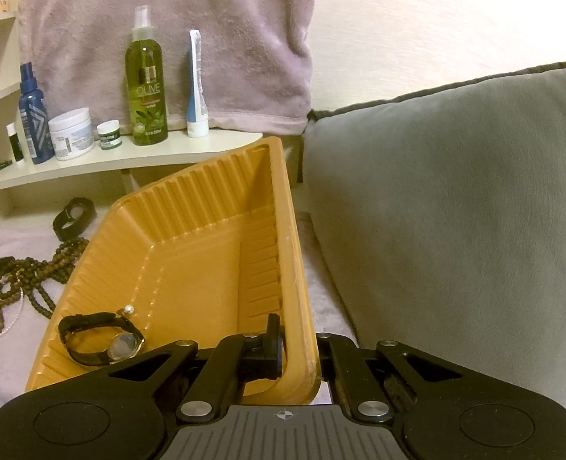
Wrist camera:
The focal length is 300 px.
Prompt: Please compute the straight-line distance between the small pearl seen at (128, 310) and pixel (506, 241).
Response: 276 millimetres

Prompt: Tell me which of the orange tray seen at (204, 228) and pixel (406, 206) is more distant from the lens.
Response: the orange tray seen at (204, 228)

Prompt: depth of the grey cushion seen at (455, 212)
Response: 168 millimetres

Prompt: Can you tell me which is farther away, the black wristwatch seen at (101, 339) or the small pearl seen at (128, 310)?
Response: the small pearl

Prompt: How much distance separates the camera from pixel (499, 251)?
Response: 143 millimetres

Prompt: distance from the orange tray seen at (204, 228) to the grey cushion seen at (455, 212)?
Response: 227 millimetres

